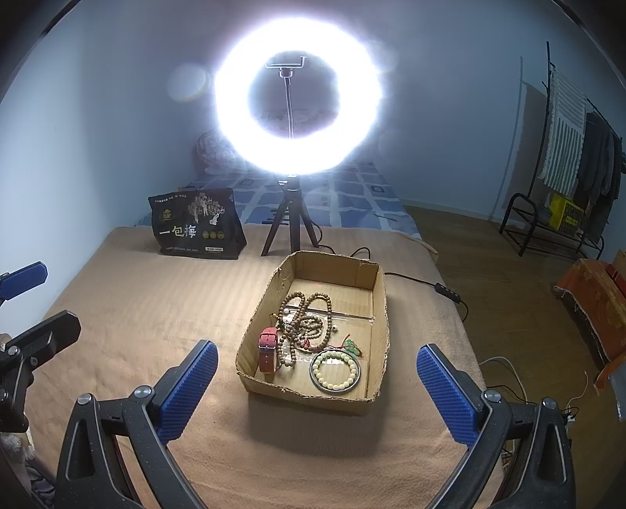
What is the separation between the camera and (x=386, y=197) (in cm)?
92.1

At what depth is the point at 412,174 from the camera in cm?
157.8

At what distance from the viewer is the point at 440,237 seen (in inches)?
53.65

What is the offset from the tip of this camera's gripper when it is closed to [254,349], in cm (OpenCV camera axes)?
(-8.3, 6.7, 17.6)

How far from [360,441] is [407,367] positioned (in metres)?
0.136

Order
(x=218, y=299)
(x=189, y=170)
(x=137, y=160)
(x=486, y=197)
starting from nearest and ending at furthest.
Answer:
1. (x=218, y=299)
2. (x=137, y=160)
3. (x=189, y=170)
4. (x=486, y=197)

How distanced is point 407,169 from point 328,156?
4.854 feet

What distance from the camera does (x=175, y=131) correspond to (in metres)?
0.837

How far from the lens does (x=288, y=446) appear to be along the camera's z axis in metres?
0.233

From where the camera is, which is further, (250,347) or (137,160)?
(137,160)

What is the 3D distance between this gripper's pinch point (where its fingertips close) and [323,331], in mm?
253

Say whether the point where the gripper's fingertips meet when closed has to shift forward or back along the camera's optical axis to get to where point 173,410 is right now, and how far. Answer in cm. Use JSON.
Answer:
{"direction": "back", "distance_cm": 6.6}

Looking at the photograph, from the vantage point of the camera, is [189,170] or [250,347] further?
[189,170]

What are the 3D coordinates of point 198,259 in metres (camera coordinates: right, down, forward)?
(-0.276, -0.031, 0.520)

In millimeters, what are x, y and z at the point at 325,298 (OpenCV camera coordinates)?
(19, 46, 419)

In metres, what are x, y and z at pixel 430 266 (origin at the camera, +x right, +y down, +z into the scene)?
(0.281, -0.013, 0.537)

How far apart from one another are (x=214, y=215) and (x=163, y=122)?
719 mm

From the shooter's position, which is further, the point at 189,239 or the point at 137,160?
the point at 137,160

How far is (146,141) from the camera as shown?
67.1cm

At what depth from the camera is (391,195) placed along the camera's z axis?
3.119ft

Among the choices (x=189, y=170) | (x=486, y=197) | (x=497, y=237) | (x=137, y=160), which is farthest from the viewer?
(x=486, y=197)

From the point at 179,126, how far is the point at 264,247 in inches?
34.91

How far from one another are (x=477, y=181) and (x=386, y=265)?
65.59 inches

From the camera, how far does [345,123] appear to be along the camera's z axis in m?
0.322

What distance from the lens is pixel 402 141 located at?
1440 mm

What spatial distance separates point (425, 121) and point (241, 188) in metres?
1.348

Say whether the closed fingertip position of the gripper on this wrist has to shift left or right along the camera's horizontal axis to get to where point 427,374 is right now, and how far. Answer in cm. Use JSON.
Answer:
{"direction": "right", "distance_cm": 5.0}
